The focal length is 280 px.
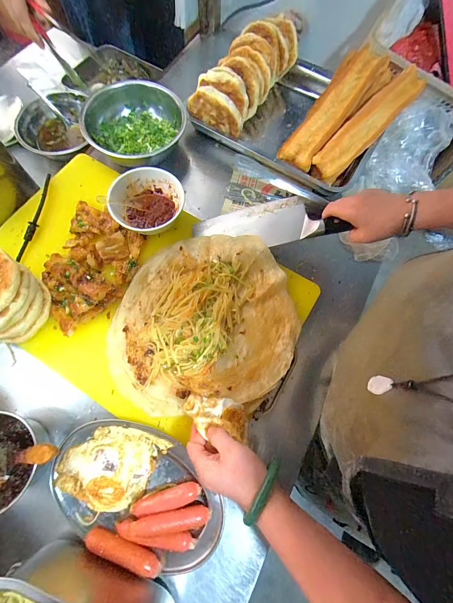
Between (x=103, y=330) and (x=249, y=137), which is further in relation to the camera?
(x=249, y=137)

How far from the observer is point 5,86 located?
76.4 centimetres

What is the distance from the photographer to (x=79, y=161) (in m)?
0.54

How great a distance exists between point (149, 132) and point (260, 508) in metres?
0.68

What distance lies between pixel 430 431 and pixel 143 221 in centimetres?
49.4

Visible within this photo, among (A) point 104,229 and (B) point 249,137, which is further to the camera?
(B) point 249,137

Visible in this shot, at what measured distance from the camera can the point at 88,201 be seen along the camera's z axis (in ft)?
1.86

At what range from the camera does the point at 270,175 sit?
0.52 meters

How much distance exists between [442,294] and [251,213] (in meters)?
0.35

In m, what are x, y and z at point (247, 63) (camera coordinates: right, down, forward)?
(0.041, -0.474, 0.563)

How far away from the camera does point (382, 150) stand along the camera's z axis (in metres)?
0.59

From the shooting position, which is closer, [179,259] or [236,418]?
[236,418]

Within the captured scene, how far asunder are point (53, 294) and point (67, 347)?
89 mm

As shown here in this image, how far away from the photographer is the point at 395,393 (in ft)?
0.70

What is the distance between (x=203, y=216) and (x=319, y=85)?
17.31 inches

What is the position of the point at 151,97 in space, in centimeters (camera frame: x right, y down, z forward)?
(-15.2, -41.4, 57.6)

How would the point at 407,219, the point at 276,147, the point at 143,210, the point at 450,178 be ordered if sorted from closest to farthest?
the point at 407,219
the point at 143,210
the point at 276,147
the point at 450,178

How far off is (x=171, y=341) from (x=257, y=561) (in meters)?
0.32

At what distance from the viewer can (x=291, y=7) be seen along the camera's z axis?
4.079 feet

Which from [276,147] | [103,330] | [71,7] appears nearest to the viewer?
[103,330]

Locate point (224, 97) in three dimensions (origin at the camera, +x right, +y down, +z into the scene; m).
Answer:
(-0.005, -0.371, 0.516)

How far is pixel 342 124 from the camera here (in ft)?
1.83

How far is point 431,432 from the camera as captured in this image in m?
0.18
